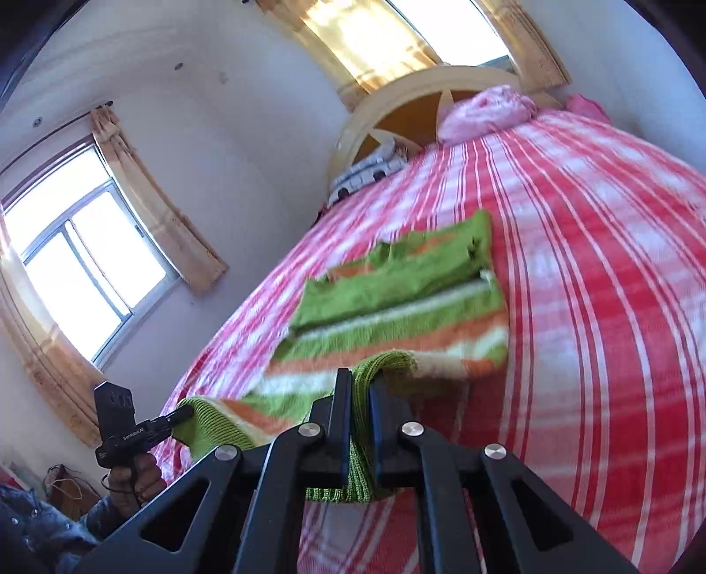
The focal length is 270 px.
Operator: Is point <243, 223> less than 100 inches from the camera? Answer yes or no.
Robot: Yes.
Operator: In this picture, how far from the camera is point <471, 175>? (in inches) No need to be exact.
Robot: Looks like 26 inches.
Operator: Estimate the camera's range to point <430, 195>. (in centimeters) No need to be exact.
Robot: 73 centimeters from the camera.
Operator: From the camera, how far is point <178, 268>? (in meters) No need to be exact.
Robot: 1.51 meters.
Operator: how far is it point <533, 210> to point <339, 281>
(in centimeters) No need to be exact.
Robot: Around 41 centimeters, point to point.
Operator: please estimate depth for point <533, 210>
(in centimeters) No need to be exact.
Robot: Its depth is about 37 centimeters.
